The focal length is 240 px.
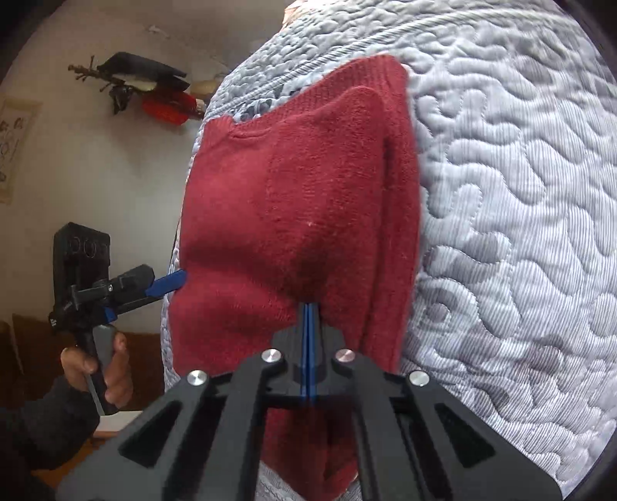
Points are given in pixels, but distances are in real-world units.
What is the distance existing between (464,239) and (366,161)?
0.192 feet

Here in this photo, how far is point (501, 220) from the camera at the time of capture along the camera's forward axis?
0.266 feet

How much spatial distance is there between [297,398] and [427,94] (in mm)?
167

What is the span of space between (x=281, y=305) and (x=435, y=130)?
13.1 centimetres

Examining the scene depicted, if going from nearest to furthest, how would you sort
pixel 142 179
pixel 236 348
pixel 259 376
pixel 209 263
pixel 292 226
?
pixel 259 376 → pixel 292 226 → pixel 236 348 → pixel 209 263 → pixel 142 179

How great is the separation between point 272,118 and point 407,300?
0.17 metres

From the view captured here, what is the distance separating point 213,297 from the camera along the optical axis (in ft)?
0.54

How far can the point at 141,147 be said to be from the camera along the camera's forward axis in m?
1.51

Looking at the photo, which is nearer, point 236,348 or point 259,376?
point 259,376

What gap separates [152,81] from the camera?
1.08m

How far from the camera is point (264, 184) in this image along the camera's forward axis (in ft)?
0.47

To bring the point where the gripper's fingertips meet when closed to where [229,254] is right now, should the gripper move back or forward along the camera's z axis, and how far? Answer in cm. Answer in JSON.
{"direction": "forward", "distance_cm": 3.2}

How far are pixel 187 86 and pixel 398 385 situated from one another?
82.00 inches

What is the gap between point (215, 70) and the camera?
1745 mm

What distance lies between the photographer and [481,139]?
86 mm

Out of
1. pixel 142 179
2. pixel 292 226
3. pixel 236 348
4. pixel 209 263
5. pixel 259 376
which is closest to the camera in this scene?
pixel 259 376

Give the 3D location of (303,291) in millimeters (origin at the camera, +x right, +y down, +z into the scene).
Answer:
(-3, 19, 119)

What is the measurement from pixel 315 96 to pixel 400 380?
0.562 ft

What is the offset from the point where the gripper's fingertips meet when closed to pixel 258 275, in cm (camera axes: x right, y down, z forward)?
(-3.2, -2.3, 1.3)

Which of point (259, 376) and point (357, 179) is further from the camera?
point (357, 179)

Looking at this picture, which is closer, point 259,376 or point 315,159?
point 259,376

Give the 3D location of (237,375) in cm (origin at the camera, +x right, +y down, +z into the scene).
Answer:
(-2.4, 4.0, 6.8)

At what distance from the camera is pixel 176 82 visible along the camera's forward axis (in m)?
1.23

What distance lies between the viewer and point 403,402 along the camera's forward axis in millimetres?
61

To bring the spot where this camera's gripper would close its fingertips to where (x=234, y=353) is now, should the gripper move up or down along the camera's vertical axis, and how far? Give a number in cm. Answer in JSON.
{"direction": "down", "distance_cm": 3.2}

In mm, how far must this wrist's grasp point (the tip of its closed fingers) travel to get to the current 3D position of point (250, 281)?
48

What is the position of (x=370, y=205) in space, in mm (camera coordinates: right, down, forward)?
(26, -21, 99)
